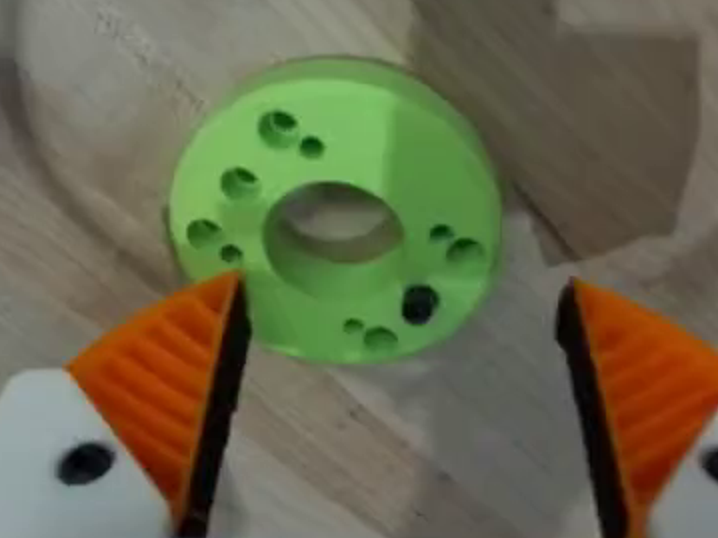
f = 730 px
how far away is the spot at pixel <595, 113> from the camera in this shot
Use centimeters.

About 18.6 centimeters.

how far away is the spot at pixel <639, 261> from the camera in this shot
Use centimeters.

About 20.9 centimeters.

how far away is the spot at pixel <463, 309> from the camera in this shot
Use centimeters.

About 20.1 centimeters.

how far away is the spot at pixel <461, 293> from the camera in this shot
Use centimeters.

About 19.7 centimeters.

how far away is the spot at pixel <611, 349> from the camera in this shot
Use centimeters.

About 14.8 centimeters.

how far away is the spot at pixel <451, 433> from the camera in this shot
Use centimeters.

About 25.7 centimeters.

